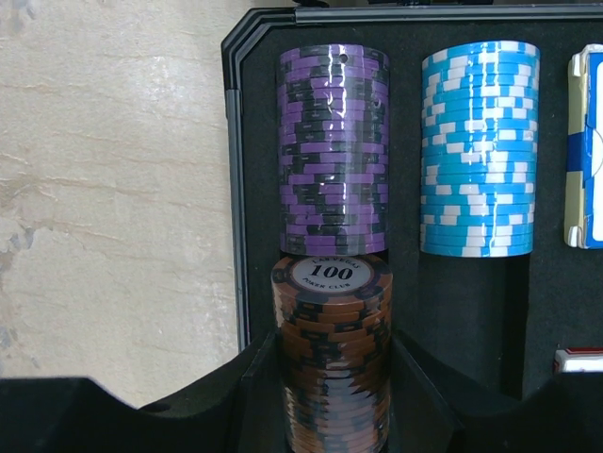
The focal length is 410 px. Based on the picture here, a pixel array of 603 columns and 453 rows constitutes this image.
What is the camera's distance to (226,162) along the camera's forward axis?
204 millimetres

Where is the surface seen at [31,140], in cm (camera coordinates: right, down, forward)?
(-13.2, -4.2, 21.4)

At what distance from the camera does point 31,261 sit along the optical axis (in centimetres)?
22.2

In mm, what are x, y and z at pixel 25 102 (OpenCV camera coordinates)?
(-133, -60, 212)

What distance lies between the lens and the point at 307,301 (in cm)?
11.8

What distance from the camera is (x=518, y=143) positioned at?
0.404 ft

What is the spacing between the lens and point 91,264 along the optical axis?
0.717ft

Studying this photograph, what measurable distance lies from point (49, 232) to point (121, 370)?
0.08m

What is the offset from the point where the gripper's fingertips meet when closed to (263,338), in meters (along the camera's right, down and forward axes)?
(-0.024, -0.004, -0.022)

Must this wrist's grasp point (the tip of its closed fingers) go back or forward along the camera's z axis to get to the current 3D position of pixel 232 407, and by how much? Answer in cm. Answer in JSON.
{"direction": "back", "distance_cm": 7.3}

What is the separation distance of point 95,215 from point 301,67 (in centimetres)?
14.0

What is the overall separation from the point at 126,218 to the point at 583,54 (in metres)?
0.21

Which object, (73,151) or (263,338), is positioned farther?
(73,151)

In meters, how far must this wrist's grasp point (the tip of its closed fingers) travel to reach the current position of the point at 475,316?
0.06

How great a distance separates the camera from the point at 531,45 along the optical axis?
12.2 centimetres

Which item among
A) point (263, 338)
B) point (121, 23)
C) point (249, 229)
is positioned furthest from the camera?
point (121, 23)

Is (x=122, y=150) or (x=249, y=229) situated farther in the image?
(x=122, y=150)

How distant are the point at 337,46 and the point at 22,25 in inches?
6.63

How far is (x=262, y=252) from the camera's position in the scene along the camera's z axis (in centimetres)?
15.4

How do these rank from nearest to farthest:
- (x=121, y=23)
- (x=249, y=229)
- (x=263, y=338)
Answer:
(x=263, y=338) < (x=249, y=229) < (x=121, y=23)

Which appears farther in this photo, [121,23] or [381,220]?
[121,23]

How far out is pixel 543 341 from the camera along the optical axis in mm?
142

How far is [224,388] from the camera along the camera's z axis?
83 millimetres

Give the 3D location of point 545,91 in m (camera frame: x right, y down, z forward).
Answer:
(0.083, -0.046, 0.131)

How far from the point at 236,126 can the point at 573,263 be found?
0.13 m

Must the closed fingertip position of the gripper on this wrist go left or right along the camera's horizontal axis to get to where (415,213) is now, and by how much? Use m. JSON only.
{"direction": "right", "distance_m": 0.029}
